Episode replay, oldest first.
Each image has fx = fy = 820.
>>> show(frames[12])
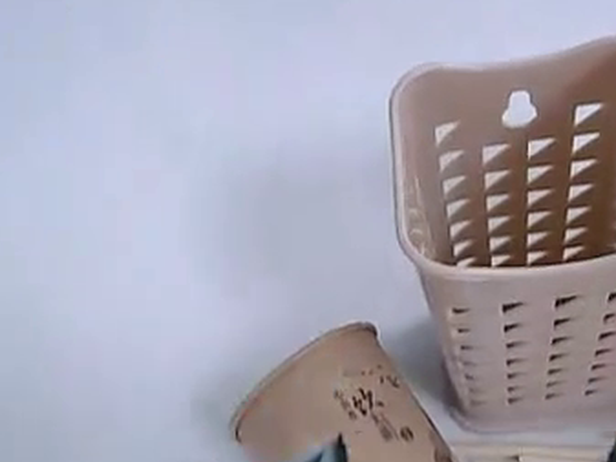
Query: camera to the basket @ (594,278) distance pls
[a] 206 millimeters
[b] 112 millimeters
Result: a
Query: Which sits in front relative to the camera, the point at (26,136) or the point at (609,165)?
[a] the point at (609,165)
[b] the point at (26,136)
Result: a
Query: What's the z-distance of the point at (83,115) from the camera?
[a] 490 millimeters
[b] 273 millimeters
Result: a
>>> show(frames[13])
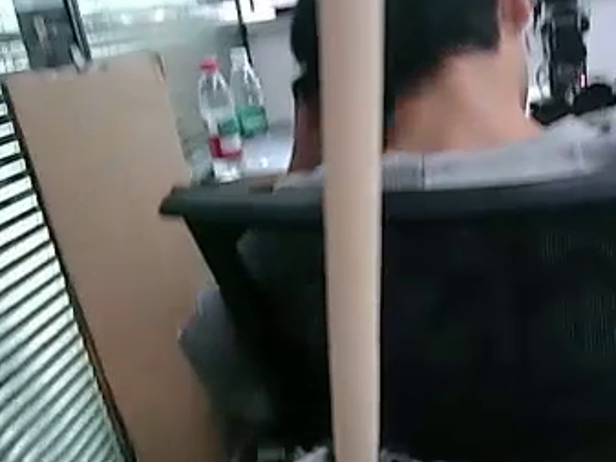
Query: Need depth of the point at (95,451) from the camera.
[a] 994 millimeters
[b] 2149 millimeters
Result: a
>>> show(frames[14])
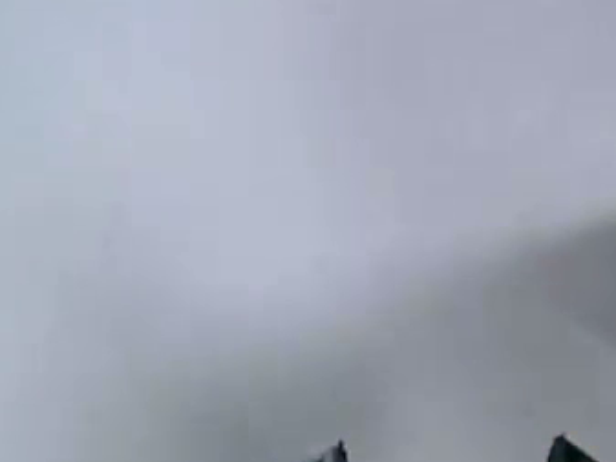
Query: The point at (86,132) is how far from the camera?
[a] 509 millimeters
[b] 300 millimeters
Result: b
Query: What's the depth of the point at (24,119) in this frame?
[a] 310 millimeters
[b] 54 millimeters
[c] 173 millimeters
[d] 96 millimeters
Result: a
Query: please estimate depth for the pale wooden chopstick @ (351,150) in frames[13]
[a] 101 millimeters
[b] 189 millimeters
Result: a
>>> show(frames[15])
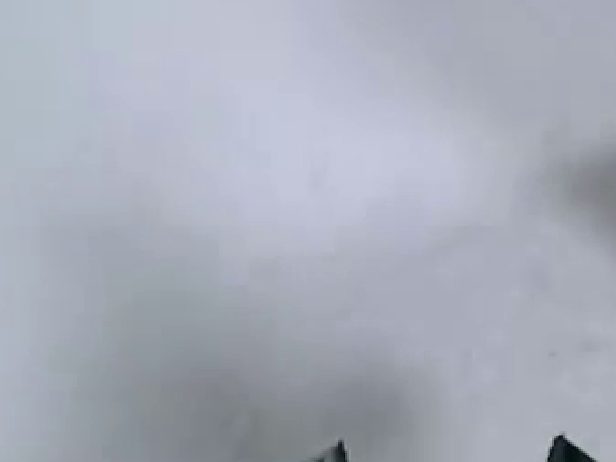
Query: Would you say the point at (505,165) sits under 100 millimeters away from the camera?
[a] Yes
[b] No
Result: b
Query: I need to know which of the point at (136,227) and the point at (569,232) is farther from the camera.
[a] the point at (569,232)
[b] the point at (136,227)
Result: b
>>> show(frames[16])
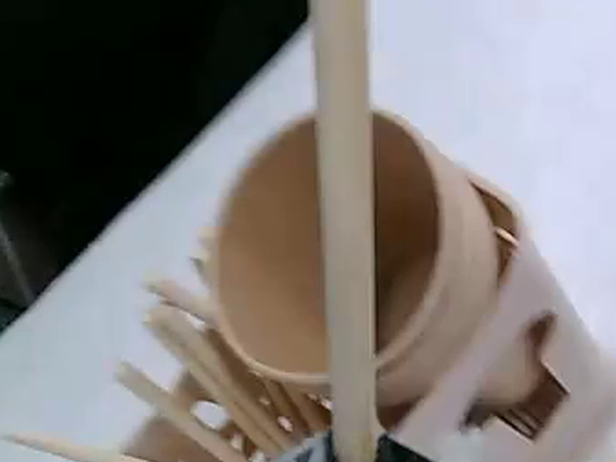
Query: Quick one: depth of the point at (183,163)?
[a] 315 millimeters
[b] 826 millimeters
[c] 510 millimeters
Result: c
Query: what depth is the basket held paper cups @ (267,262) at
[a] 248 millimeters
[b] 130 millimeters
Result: a
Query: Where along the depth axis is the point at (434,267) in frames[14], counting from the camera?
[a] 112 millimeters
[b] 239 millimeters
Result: b
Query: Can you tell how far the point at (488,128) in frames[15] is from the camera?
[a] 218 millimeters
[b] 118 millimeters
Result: a
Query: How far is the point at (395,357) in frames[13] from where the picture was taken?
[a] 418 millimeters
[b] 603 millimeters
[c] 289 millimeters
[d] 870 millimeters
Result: b
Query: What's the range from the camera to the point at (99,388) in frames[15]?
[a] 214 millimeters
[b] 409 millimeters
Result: a
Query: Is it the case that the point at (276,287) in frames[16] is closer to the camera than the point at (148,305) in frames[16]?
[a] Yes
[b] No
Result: a
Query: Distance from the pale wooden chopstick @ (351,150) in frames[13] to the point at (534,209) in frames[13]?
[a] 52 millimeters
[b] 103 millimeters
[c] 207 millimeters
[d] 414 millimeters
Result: d
